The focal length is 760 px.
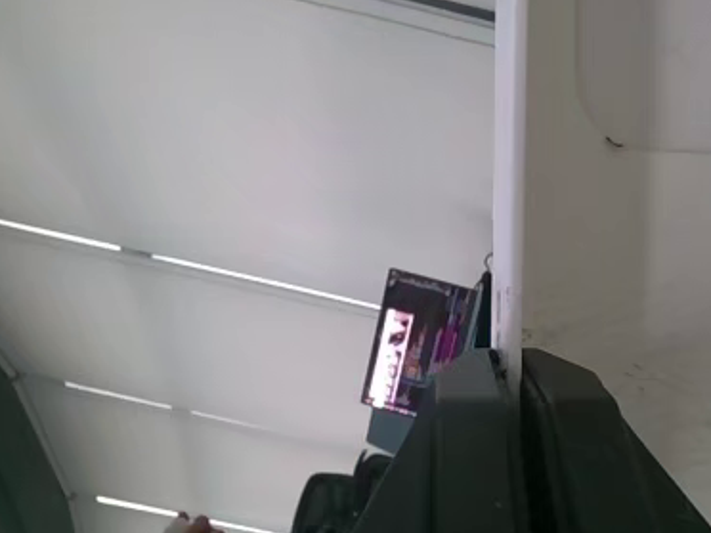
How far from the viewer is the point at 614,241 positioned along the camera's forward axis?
11.3cm

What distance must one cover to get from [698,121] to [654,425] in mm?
48

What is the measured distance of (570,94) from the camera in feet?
0.383

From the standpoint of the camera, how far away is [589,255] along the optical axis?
0.372 feet

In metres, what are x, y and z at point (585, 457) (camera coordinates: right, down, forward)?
(0.022, 0.018, 0.068)

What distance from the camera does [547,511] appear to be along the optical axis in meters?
0.067

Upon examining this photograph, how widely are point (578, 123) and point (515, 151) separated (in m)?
0.033

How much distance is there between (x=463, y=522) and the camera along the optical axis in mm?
64

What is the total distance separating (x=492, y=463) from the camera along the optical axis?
0.231 ft

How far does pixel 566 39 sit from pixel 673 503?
0.078 meters

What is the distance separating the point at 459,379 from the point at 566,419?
1.7cm

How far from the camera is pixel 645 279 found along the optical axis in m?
0.112

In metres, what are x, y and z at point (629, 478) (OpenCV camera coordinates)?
(0.025, 0.019, 0.066)

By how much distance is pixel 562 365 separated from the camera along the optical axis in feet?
0.284

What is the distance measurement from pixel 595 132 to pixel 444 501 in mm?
71

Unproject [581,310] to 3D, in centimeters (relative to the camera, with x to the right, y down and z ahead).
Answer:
(3.5, 0.7, 11.2)

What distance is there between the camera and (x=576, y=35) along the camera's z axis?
11.8 centimetres
